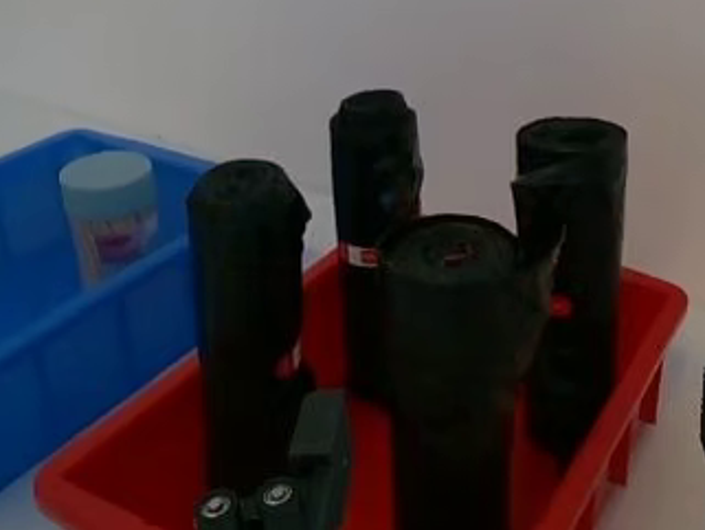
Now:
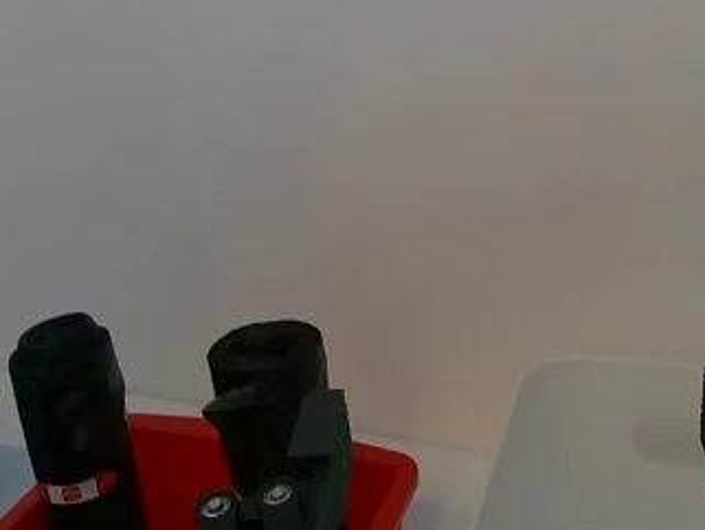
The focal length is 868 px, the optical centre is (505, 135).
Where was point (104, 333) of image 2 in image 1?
[410, 112]
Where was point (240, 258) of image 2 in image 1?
[514, 88]
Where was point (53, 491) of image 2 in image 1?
[353, 252]
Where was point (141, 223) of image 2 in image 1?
[424, 45]
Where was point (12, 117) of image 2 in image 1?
out of view
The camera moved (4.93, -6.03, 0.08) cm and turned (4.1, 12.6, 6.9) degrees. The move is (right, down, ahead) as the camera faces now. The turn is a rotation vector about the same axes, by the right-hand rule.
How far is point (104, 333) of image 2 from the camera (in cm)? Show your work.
Same point in image 1: (410, 112)
Lens distortion: small
Without the rotation = (410, 112) rotated by (-4.1, -12.6, -6.9) degrees = (211, 199)
Parallax in y = 199 − 333 = -134 px
Pixels from centre = 199 − 135 = 64 px
Depth = (focal length × move down − pixels from centre × move ahead) / parallax = (868 × (-6.03) − 64 × 0.08) / (-134) = (-5234.04 − 5.12) / (-134) = -5239.16 / (-134) = 39.1 cm
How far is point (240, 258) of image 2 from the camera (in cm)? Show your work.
Same point in image 1: (514, 88)
Lens distortion: small
Without the rotation = (514, 88) rotated by (-4.1, -12.6, -6.9) degrees = (319, 161)
Parallax in y = 161 − 258 = -97 px
Pixels from centre = 161 − 135 = 26 px
Depth = (focal length × move down − pixels from centre × move ahead) / parallax = (868 × (-6.03) − 26 × 0.08) / (-97) = (-5234.04 − 2.08) / (-97) = -5236.12 / (-97) = 54.0 cm
